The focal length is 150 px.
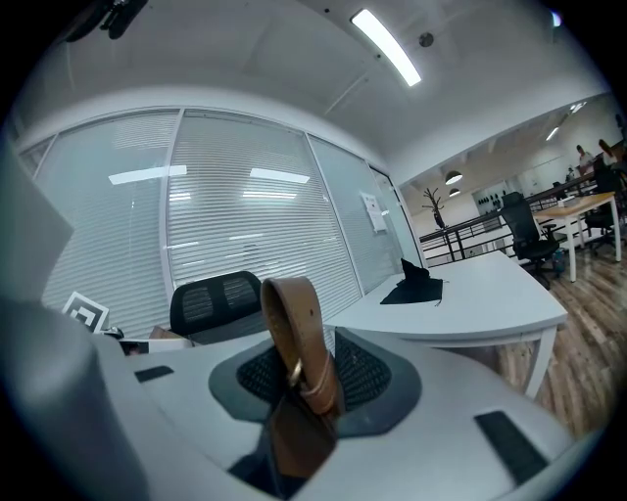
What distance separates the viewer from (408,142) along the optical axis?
2.120m

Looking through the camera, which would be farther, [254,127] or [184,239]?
[254,127]

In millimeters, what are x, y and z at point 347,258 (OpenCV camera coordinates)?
(240, 51, 1080)

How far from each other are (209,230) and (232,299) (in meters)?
0.342

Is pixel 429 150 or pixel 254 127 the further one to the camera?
pixel 429 150

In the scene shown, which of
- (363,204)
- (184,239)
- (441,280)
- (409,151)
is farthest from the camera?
(409,151)

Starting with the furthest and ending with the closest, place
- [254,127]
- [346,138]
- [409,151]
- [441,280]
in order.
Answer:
1. [409,151]
2. [346,138]
3. [254,127]
4. [441,280]

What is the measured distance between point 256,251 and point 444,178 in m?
4.239

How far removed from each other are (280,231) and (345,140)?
69.39 inches

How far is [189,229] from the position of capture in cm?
53.5

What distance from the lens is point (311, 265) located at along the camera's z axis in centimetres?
87.2

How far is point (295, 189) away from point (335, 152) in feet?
3.052

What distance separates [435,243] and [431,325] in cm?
304.2

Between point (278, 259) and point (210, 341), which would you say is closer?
point (210, 341)

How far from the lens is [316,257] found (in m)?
0.916

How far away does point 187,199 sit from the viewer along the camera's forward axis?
21.68 inches

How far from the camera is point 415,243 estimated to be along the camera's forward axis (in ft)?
7.848

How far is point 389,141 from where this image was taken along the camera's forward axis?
234.0 cm

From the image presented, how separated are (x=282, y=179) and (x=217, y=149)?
0.455 metres

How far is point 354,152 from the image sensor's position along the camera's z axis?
1714 mm

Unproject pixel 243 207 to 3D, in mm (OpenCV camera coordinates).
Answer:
(-375, -231, 717)

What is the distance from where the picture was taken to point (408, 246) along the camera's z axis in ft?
6.850

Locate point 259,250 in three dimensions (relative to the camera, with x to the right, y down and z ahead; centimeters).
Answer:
(-27.9, -1.0, 71.4)
